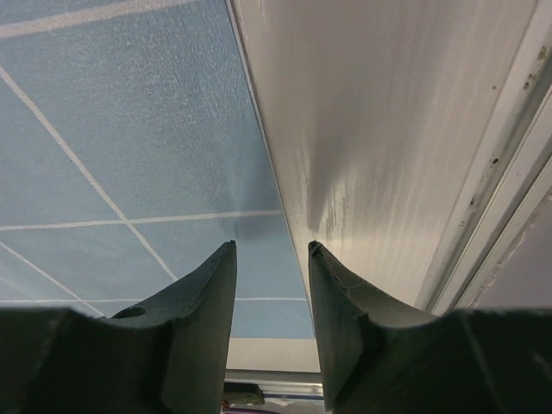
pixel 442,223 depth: 6 in
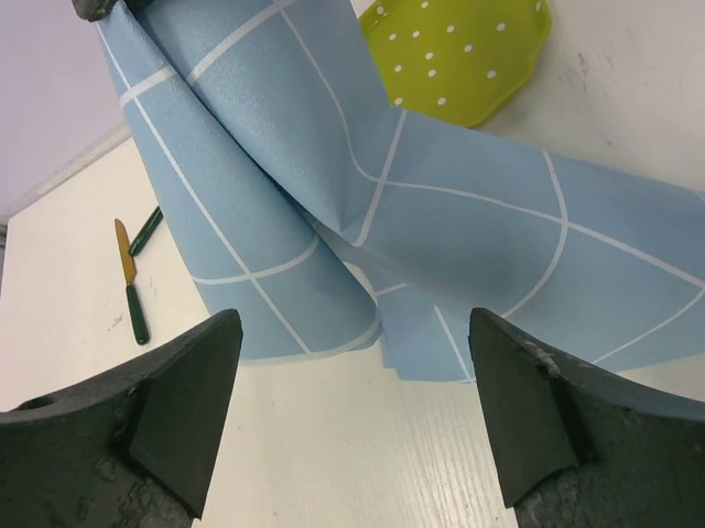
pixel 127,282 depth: 21 in
